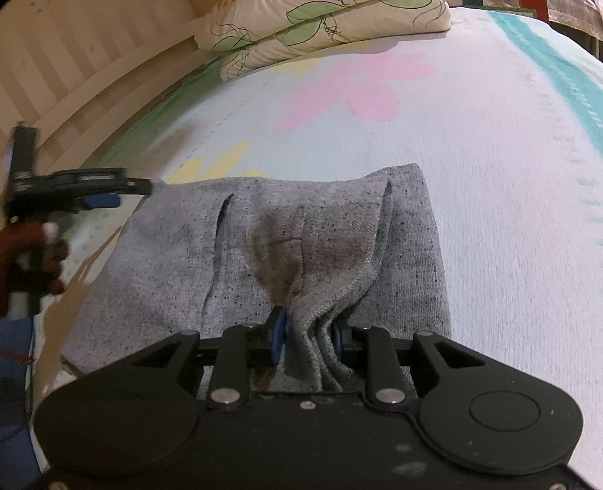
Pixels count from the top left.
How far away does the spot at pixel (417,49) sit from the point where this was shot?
0.412 m

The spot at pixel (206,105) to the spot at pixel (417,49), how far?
0.501 m

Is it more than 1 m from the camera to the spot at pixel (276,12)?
no

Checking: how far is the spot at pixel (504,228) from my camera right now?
0.156 m

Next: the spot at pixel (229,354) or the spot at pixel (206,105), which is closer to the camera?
the spot at pixel (229,354)

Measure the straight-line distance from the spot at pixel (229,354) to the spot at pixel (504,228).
0.181 m

